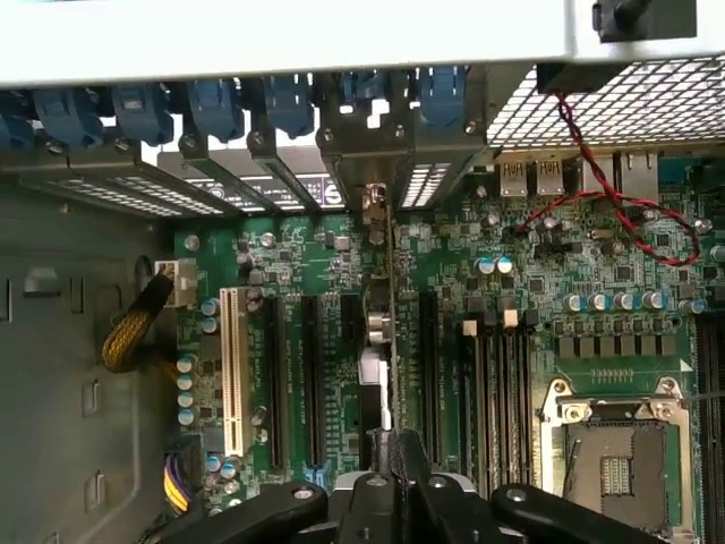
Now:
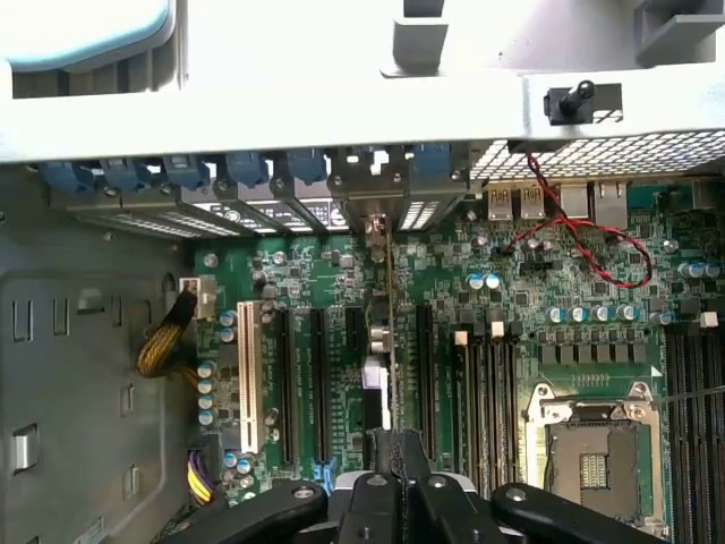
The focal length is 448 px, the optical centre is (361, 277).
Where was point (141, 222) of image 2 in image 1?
[102, 193]
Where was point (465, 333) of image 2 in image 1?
[474, 323]
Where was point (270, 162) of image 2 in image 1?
[246, 112]
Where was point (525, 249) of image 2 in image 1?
[540, 230]
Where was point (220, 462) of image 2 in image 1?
[202, 466]
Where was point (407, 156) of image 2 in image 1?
[411, 106]
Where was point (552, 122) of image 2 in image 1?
[603, 39]
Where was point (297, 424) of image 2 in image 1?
[287, 424]
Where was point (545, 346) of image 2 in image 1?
[562, 337]
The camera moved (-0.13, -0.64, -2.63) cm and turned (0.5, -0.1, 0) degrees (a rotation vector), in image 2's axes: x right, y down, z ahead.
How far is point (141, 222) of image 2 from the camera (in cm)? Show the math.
Match in image 1: (102, 193)
Lens distortion: small
With the camera's turn undone = (102, 193) rotated by (-0.5, 0.1, 0) degrees = (103, 197)
Shift in x = 103 − 141 = -38 px
Pixels from centre = 103 − 361 = -258 px
Depth = (focal length × move right − pixels from centre × move ahead) / shift = (448 × (-0.13) − (-258) × (-2.63)) / (-38) = (-58.24 − 678.54) / (-38) = -736.78 / (-38) = 19.4 cm
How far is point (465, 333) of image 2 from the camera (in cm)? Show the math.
Match in image 1: (474, 323)
Lens distortion: small
With the camera's turn undone = (474, 323) rotated by (-0.5, 0.1, 0) degrees = (475, 327)
Shift in x = 475 − 465 = 10 px
Pixels from centre = 475 − 361 = 114 px
Depth = (focal length × move right − pixels from centre × move ahead) / shift = (448 × (-0.13) − 114 × (-2.63)) / 10 = (-58.24 − (-299.82)) / 10 = 241.58 / 10 = 24.2 cm
